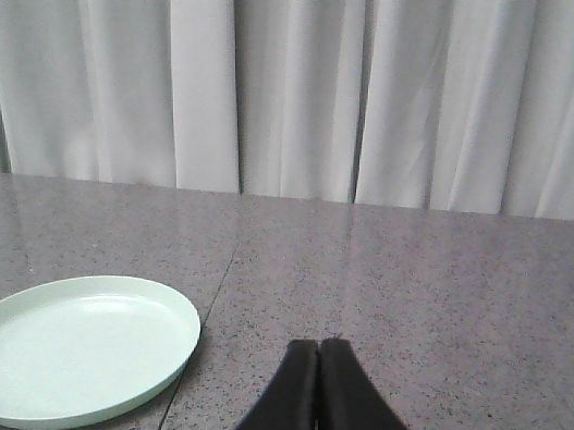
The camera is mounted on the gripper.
How far forward is the plate, measured from the fingertips along where the gripper points? A rough figure will do.
Answer: Approximately 27 centimeters.
Does the end effector have to travel left to line up with the plate? True or false?
Answer: True.
